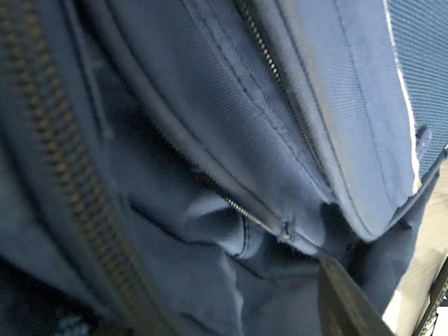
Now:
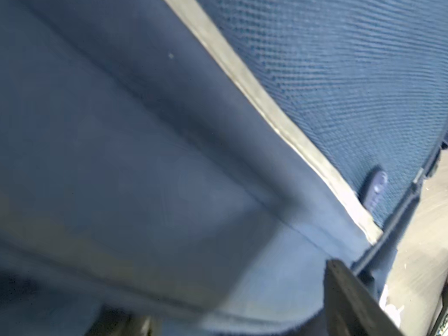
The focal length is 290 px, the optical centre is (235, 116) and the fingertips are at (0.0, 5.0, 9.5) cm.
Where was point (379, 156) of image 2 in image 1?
[427, 117]
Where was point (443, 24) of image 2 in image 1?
out of view
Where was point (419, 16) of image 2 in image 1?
out of view
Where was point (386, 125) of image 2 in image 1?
[435, 92]
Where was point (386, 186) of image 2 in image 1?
[427, 142]
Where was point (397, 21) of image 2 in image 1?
out of view
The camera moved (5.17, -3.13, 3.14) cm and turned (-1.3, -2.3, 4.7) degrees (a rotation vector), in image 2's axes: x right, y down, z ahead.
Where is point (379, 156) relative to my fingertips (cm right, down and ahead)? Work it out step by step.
Match in image 1: (427, 117)
Lens distortion: small
Corrected for the turn = (427, 117) rotated by (1.3, 2.3, -4.7) degrees = (444, 94)
Disparity in x = 444 − 379 = 65 px
Pixels from centre = 444 − 235 = 209 px
Depth = (focal length × move right − pixels from centre × move ahead) / disparity = (290 × 5.17 − 209 × 3.14) / 65 = (1499.3 − 656.26) / 65 = 843.04 / 65 = 13.0 cm
Right of the camera = (x − centre x) × depth / focal length = (379 − 235) × 13.0 / 290 = 6.5 cm
Down from the camera = (y − centre y) × depth / focal length = (156 − 116) × 13.0 / 290 = 1.8 cm
Offset = (right, down, depth) − fingertips = (6.5, 1.8, 13.0) − (0.0, 5.0, 9.5) = (6.5, -3.2, 3.5) cm
Between the fingers? no
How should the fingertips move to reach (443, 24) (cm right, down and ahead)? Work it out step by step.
Match in image 1: out of view, so can't triangulate
Depth ≈ 13.4 cm
Right of the camera ≈ 9.6 cm
Down from the camera ≈ -4.0 cm
Offset = (right, down, depth) − fingertips = (9.6, -4.0, 13.4) − (0.0, 5.0, 9.5) = (9.6, -9.0, 3.9) cm
Between the fingers? no
